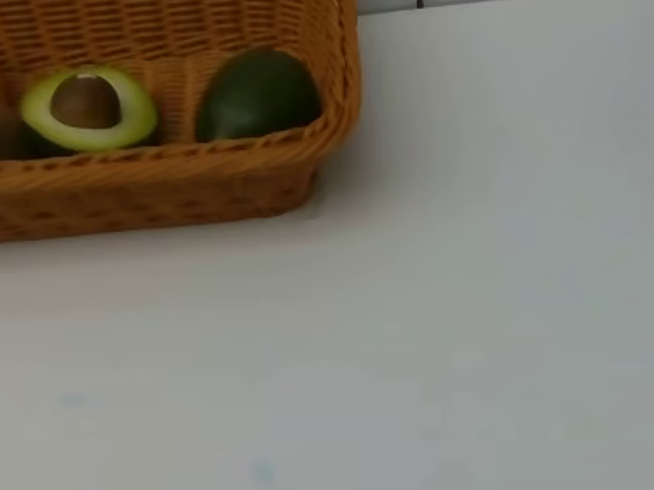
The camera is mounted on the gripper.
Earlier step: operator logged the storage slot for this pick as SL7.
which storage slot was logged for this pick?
The logged storage slot was SL7.
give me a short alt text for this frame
A wicker basket holding a halved avocado and a whole one on a pale tabletop.
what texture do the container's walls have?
woven wicker
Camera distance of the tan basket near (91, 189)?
The range from the camera to the tan basket near (91, 189) is 48.5 centimetres.
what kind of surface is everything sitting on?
It's a plain, whitish flat surface with a few faint bluish spots.
